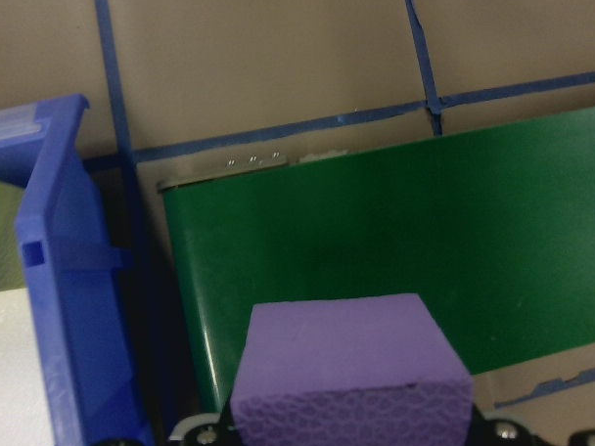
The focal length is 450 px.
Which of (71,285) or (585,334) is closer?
(71,285)

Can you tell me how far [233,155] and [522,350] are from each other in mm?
232

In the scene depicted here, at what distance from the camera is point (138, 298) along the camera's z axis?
12.51 inches

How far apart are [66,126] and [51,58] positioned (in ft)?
0.366

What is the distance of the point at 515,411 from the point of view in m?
0.329

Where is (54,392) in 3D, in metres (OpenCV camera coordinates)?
(-0.103, 0.072, 0.193)

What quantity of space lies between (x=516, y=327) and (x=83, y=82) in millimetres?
337

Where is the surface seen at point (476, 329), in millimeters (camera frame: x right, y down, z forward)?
(107, 64, 268)

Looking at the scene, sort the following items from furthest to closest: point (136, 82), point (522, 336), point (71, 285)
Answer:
point (136, 82), point (522, 336), point (71, 285)

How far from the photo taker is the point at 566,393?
0.333m

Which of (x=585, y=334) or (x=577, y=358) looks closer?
(x=585, y=334)

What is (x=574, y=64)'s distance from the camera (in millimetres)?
363

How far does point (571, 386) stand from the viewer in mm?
333

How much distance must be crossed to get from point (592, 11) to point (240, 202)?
339mm

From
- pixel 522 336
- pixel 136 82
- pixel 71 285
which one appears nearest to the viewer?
pixel 71 285

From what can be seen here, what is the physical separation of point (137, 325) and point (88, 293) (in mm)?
73

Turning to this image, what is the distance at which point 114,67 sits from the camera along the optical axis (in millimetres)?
333

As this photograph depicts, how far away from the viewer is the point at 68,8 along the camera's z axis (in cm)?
33.6

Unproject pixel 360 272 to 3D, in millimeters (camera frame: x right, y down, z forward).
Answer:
(37, 29, 267)

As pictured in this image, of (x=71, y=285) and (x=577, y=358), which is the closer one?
(x=71, y=285)

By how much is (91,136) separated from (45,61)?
6.6 centimetres

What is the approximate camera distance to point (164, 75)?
337mm

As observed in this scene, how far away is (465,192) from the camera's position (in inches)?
10.90
